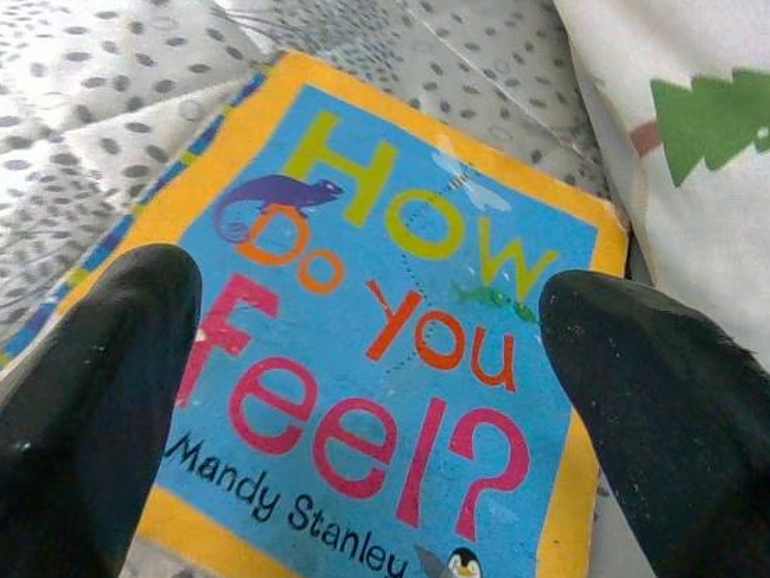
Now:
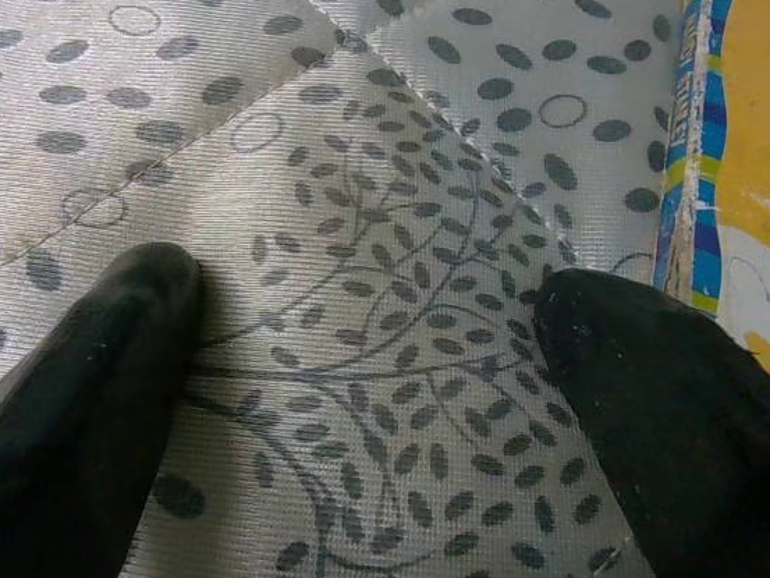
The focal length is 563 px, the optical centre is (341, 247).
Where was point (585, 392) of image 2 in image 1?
on the gripper
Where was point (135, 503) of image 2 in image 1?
on the gripper
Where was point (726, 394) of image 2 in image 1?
on the gripper
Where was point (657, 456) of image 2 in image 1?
on the gripper
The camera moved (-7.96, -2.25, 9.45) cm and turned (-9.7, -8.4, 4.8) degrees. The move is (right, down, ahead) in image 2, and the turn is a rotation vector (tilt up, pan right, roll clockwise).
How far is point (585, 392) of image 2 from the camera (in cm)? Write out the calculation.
Same point in image 1: it moves with the camera, so can't triangulate
Depth ≈ 8.4 cm
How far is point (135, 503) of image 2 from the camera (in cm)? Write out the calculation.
Same point in image 1: it moves with the camera, so can't triangulate
Depth ≈ 7.4 cm
